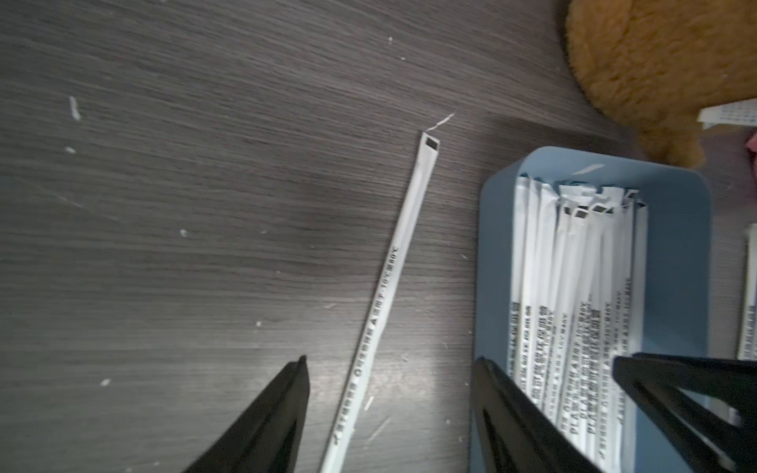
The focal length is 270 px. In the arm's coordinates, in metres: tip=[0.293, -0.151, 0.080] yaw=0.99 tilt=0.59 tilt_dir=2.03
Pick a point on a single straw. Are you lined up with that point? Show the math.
Single straw: pixel (384, 295)
Going straight down, the gripper lands at: (348, 322)
Gap right in the picture: about 0.022 m
Gap up in the picture: about 0.014 m
Picture right, in the arm's axes = (cos(yaw), sin(yaw)) = (cos(0.99), sin(0.99)) = (0.549, 0.836)
Picture up, in the arm's axes = (-sin(yaw), cos(yaw)) = (-0.836, 0.549)
Move = gap right * picture right + gap up * picture up = 0.022 * (0.549, 0.836) + 0.014 * (-0.836, 0.549) = (0.000, 0.026) m
Goal = tip + move = (0.293, -0.151) + (0.000, 0.026) = (0.293, -0.125) m
Length of the move = sqrt(0.000^2 + 0.026^2) = 0.026 m
Lined up (within 0.02 m)? 0.026 >= 0.02, so no
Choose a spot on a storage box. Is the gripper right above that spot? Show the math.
Storage box: pixel (675, 266)
Going straight down, the gripper lands at: (348, 322)
Gap right in the picture: about 0.255 m
Gap up in the picture: about 0.024 m
Picture right, in the arm's axes = (cos(yaw), sin(yaw)) = (cos(0.99), sin(0.99)) = (0.549, 0.836)
Picture up, in the arm's axes = (-sin(yaw), cos(yaw)) = (-0.836, 0.549)
Move = gap right * picture right + gap up * picture up = 0.255 * (0.549, 0.836) + 0.024 * (-0.836, 0.549) = (0.120, 0.226) m
Goal = tip + move = (0.293, -0.151) + (0.120, 0.226) = (0.413, 0.075) m
Length of the move = sqrt(0.120^2 + 0.226^2) = 0.256 m
Lined up (within 0.02 m)? 0.256 >= 0.02, so no
